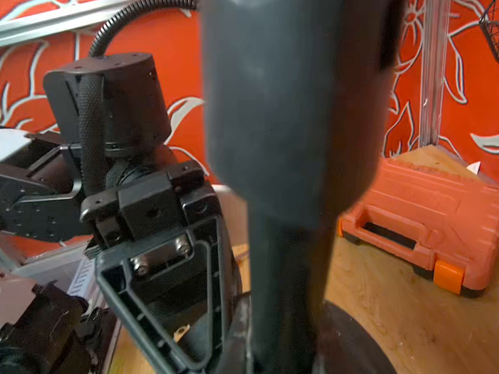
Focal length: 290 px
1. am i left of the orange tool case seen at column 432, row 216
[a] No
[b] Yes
b
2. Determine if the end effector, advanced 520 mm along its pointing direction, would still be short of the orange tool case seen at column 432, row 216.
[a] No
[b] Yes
a
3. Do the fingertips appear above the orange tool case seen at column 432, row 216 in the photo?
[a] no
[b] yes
a
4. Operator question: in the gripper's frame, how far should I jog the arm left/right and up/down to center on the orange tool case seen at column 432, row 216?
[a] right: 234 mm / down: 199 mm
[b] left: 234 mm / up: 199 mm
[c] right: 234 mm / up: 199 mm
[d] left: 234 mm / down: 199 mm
a
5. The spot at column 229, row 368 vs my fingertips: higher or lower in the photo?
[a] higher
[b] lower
b
